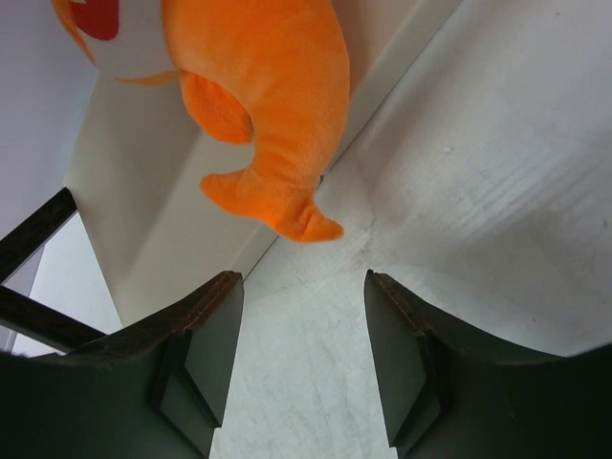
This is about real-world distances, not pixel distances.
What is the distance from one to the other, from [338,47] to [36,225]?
0.339m

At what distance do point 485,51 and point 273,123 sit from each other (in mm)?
92

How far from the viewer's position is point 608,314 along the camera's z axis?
132 millimetres

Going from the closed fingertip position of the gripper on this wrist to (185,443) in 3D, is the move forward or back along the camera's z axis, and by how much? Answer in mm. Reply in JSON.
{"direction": "back", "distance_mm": 67}

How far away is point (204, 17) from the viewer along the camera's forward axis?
14.8 centimetres

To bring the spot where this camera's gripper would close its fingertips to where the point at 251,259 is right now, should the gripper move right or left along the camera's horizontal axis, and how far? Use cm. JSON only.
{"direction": "left", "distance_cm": 3.0}

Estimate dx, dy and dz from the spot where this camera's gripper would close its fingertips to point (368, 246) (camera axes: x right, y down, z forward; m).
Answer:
(0.036, -0.009, 0.045)

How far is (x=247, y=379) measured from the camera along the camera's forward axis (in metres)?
0.263

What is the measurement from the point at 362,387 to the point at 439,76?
0.523ft

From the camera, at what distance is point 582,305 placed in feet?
0.449

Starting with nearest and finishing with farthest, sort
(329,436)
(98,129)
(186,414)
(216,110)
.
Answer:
(186,414), (216,110), (329,436), (98,129)

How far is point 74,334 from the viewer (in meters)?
0.308

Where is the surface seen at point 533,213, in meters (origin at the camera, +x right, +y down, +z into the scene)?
(0.089, -0.006, 0.146)

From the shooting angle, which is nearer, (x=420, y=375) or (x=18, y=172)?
(x=420, y=375)

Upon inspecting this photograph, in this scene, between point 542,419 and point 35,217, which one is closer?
point 542,419

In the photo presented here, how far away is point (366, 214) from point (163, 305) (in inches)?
6.94

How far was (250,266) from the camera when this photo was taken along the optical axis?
0.240 meters

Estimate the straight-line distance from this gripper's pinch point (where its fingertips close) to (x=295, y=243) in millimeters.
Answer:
79

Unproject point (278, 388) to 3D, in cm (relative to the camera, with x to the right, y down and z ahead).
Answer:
(-1.6, 10.4, 24.3)

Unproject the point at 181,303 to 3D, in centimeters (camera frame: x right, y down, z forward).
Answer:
(-3.5, 2.1, 10.6)

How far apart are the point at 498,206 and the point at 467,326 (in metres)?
0.082

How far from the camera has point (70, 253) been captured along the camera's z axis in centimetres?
48.0

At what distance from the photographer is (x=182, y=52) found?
0.547 feet

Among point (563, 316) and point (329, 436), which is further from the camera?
point (329, 436)

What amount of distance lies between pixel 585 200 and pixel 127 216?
0.308m

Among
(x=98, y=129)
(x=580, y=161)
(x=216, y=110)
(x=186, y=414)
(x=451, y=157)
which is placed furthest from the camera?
(x=98, y=129)

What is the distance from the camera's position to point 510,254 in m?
0.152
